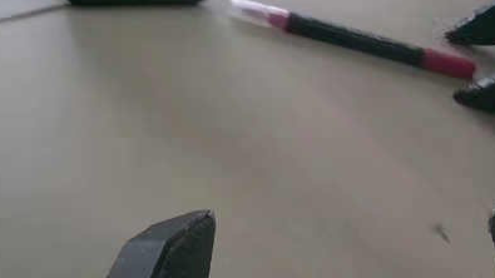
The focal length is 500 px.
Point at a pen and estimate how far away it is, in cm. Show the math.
Position in the image: (271, 16)
Edge pixels: (232, 6), (474, 71)
Size in pixels = sqrt((474 - 232)^2 + (71 - 6)^2) = 251 px
Physical size ≈ 14.1 cm
Distance from the camera = focal length * physical size / size in pixels = 500 * 14.1 / 251 = 28.1 cm
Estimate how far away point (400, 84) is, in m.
0.266
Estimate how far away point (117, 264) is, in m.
0.073
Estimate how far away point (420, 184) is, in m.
0.215
